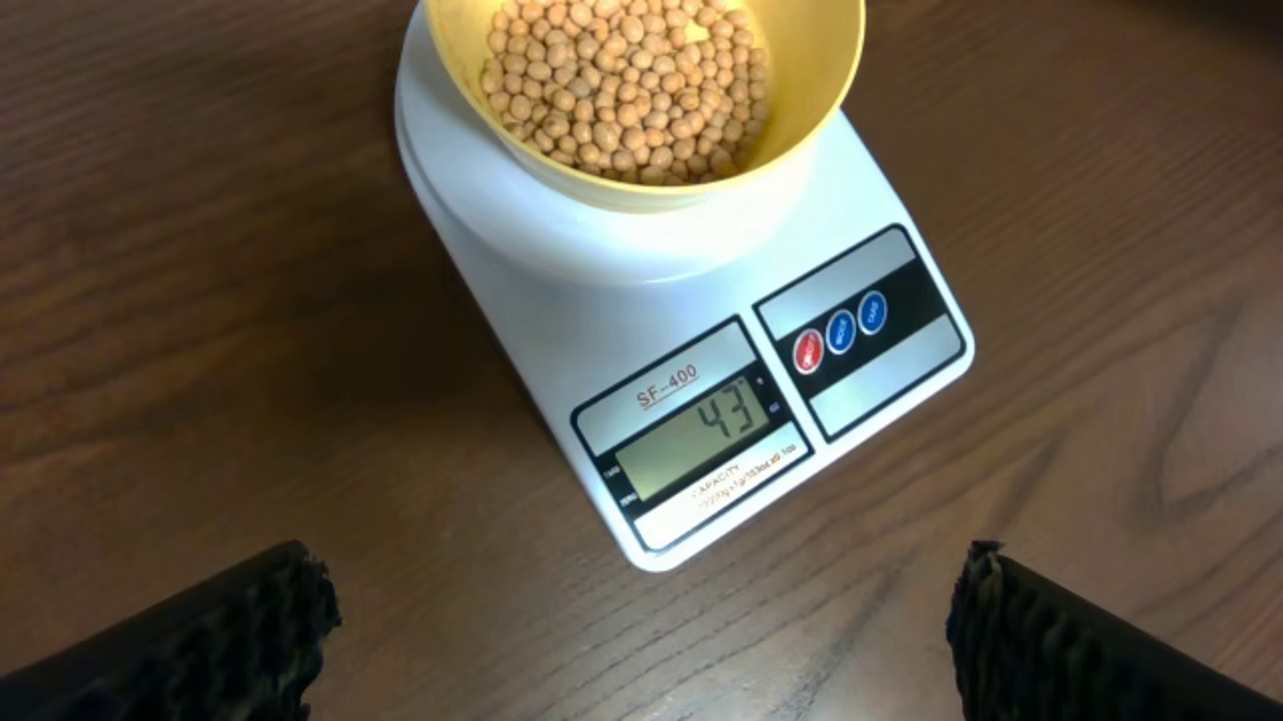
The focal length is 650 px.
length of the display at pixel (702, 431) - 5 centimeters.
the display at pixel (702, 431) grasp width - 2 centimeters.
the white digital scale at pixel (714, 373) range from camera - 22 centimeters.
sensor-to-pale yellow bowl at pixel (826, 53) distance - 19 centimeters.
